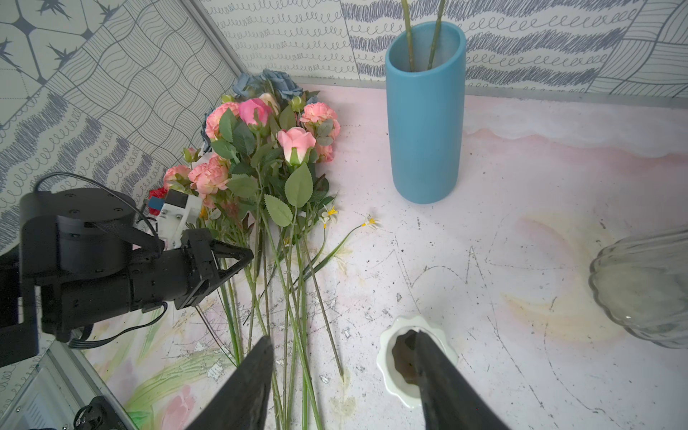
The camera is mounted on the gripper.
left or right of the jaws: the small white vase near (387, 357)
right
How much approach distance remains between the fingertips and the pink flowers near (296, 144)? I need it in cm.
~32.5 cm
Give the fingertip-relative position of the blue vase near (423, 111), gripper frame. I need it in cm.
right 7.9 cm / up 6.3 cm / forward 19.0 cm
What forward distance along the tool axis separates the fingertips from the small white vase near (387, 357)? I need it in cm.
~4.5 cm
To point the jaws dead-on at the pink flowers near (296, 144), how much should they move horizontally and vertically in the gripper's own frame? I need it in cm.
left 7.4 cm / up 0.4 cm
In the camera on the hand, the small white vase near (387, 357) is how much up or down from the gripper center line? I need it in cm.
down 7.2 cm
